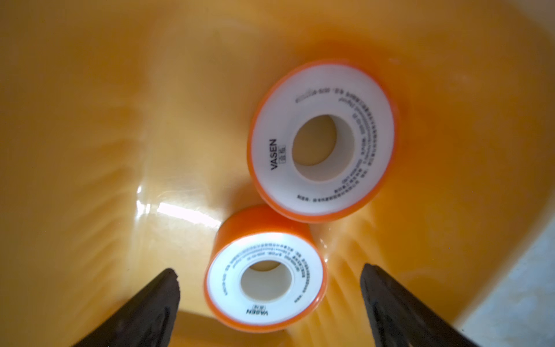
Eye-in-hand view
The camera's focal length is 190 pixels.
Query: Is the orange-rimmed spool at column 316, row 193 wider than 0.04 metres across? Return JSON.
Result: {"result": true}
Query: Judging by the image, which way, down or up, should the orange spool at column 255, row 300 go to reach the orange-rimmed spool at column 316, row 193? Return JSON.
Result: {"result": "up"}
